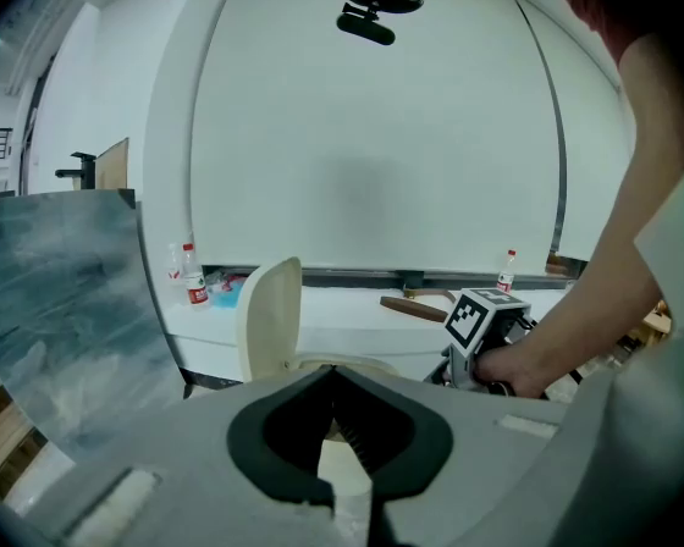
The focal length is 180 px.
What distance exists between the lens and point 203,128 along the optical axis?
0.48 metres

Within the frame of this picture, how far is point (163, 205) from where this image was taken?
0.45 metres

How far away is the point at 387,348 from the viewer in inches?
20.74

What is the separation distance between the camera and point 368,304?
650mm

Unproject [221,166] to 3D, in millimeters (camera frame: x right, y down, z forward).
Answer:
(-427, -392, 533)

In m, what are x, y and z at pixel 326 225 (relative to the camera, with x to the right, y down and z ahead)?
(-0.051, -0.165, 0.615)

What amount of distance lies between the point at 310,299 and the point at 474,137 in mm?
873

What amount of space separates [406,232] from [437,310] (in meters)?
0.28

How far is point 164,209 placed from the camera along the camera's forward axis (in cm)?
45.2

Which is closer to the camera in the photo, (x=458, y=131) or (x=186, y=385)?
(x=458, y=131)

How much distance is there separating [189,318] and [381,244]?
0.71 m

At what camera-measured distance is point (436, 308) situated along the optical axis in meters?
0.57

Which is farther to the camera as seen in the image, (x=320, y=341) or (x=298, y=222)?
(x=298, y=222)

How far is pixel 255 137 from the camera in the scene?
0.51 m

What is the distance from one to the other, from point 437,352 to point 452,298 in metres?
0.24

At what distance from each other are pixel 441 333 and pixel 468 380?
1.229ft

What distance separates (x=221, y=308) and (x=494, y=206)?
1092 millimetres

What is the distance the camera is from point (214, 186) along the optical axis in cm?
55.3

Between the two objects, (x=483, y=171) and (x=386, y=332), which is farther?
(x=483, y=171)

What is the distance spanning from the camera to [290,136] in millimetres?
519

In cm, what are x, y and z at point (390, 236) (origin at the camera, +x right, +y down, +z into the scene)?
(16.9, -13.0, 63.2)
